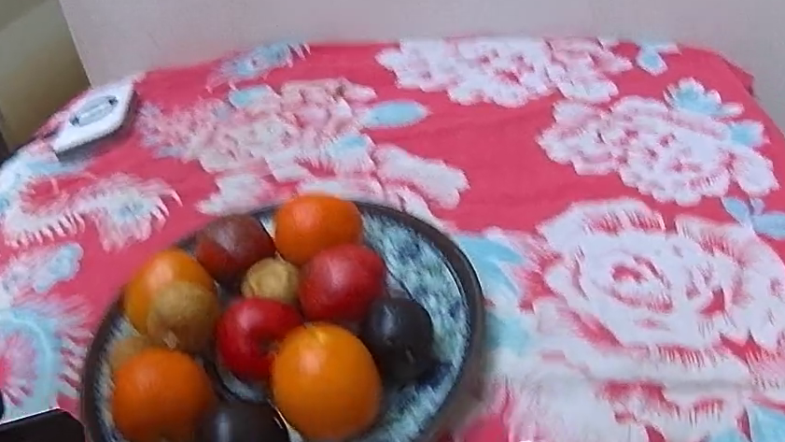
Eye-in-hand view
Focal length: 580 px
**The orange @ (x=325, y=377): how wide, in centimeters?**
3.1 centimeters

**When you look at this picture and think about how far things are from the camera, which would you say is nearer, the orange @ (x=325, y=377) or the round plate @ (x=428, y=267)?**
The orange

